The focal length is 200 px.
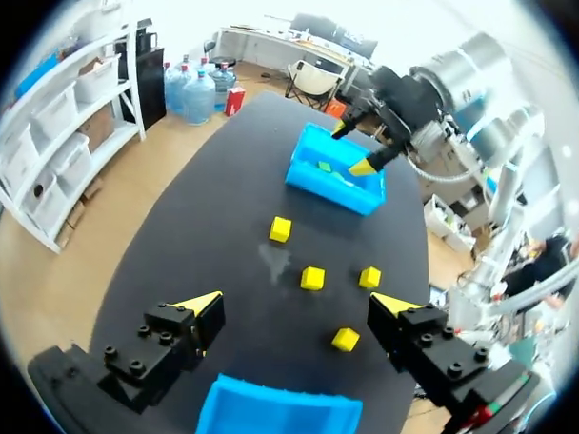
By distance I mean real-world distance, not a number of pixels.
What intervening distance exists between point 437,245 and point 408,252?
1823mm

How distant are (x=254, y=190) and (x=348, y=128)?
0.22 meters

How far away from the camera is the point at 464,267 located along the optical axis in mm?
1767

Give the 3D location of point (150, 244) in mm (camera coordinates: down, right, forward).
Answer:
(46, -245, 291)

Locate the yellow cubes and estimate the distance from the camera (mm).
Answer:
(312, 277), 326 mm

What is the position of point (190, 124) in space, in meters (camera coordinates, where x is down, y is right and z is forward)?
(-0.785, -0.832, 1.413)

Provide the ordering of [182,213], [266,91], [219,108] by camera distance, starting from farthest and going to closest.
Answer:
[219,108] > [266,91] > [182,213]

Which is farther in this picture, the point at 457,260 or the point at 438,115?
the point at 457,260

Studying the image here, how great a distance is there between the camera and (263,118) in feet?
1.82

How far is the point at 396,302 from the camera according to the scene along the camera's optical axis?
0.280 feet

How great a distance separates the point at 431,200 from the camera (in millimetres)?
1722

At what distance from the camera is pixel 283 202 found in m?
0.42

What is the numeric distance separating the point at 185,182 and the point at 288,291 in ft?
0.97

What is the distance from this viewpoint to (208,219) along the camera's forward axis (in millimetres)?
351

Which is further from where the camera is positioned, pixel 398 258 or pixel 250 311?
pixel 398 258

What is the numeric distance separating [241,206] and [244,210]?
0.039 ft

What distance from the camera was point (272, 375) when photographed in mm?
245

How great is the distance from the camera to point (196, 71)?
3.786 feet
